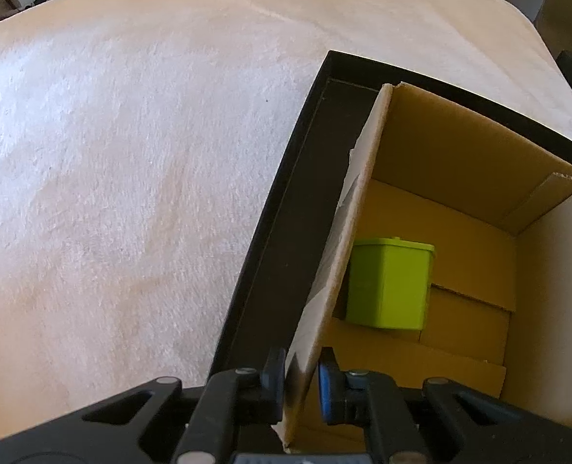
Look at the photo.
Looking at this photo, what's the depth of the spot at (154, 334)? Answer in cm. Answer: ~20.9 cm
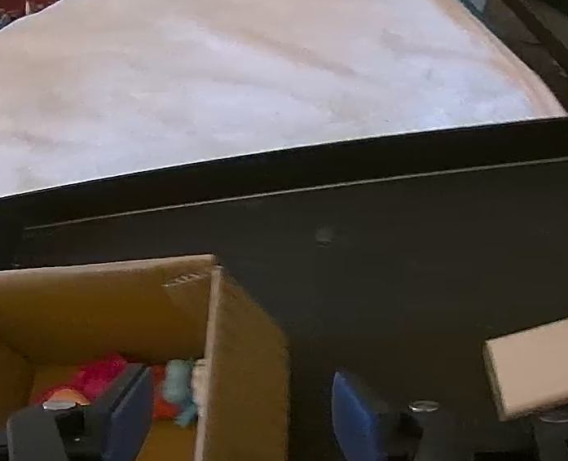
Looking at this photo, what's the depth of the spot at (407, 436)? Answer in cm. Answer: ~9.1 cm
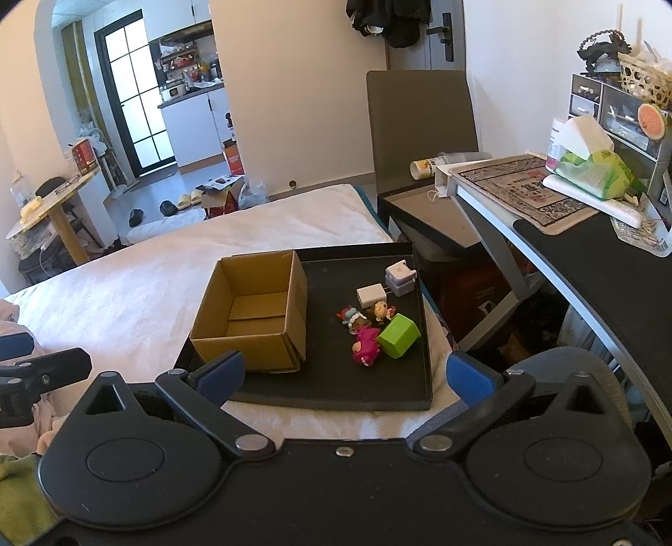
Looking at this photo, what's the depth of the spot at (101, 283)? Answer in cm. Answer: ~70.2 cm
